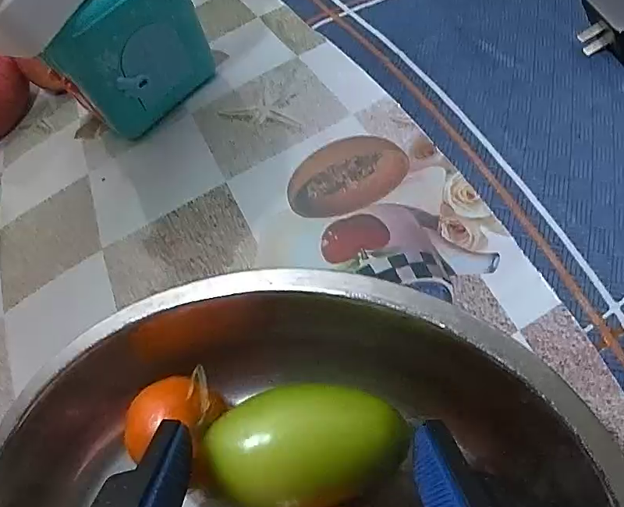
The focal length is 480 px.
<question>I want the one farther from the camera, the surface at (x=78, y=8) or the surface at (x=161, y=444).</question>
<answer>the surface at (x=78, y=8)</answer>
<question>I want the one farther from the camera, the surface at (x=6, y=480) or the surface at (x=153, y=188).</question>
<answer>the surface at (x=153, y=188)</answer>
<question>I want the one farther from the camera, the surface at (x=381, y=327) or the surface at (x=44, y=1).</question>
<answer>the surface at (x=44, y=1)</answer>
